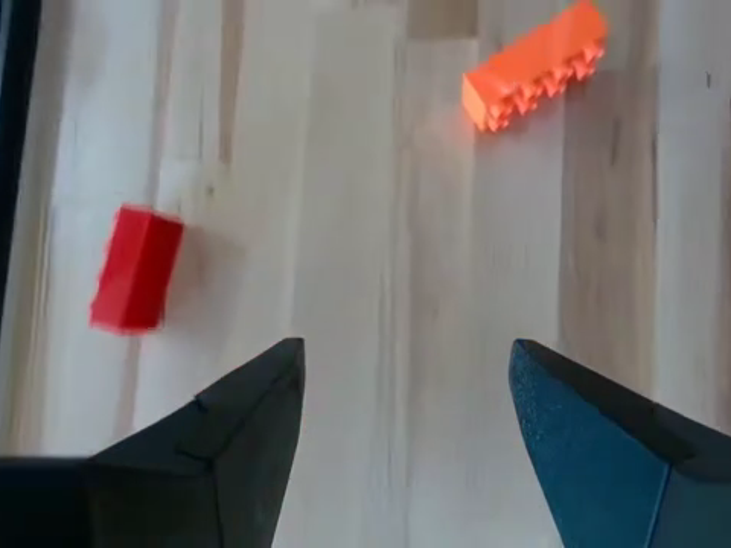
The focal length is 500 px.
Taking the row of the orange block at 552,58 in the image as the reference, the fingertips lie below it.
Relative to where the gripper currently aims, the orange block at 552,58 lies 69mm right and 73mm up.
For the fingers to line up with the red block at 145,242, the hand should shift 125mm left.
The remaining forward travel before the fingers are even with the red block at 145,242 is 143mm.
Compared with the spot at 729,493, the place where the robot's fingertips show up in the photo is higher.
